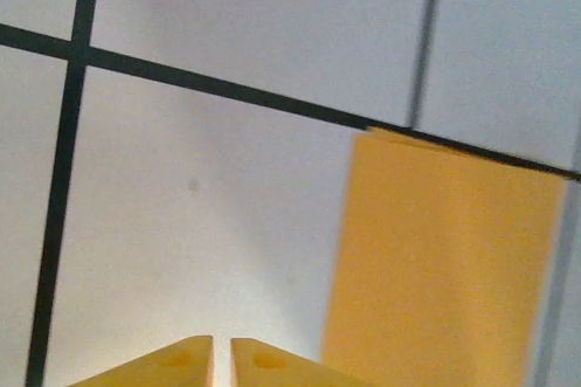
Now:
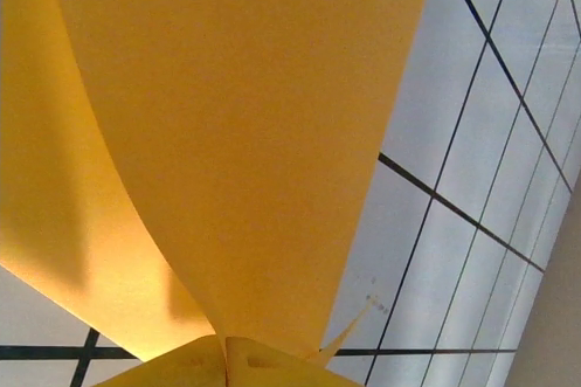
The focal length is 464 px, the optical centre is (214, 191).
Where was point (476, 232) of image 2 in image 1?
out of view
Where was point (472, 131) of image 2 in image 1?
out of view
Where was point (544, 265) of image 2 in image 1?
out of view
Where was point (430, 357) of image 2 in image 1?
out of view
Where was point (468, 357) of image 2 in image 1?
out of view
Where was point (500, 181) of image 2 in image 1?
out of view
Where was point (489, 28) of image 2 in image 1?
out of view
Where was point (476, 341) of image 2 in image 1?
out of view
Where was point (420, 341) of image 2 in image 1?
out of view
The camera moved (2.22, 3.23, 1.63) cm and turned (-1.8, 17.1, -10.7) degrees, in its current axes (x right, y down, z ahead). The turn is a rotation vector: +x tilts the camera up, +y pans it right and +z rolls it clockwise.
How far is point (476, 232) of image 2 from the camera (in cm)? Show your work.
Match in image 1: out of view, so can't triangulate
Depth ~ 34.5 cm
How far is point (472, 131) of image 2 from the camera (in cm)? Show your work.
Match in image 1: out of view, so can't triangulate
Depth ~ 29.5 cm
